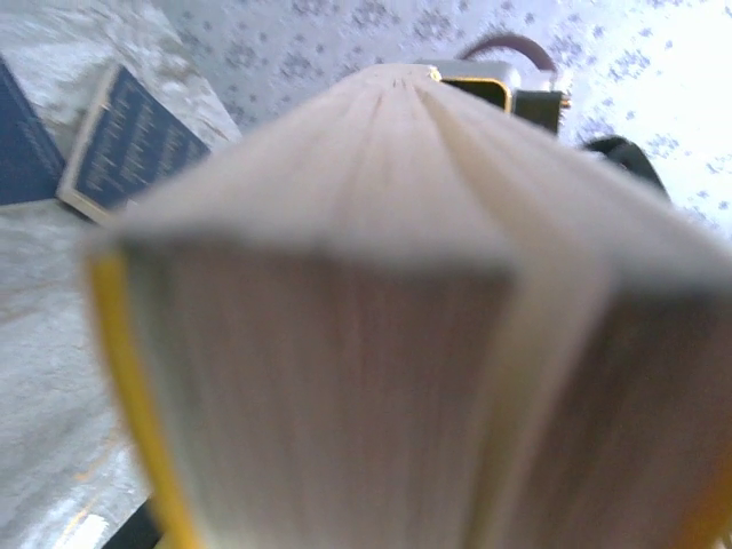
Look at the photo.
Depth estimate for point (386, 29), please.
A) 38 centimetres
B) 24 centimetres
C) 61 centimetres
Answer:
C
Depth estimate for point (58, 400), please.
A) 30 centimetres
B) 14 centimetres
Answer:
A
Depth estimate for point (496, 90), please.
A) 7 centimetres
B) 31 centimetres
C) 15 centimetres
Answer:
C
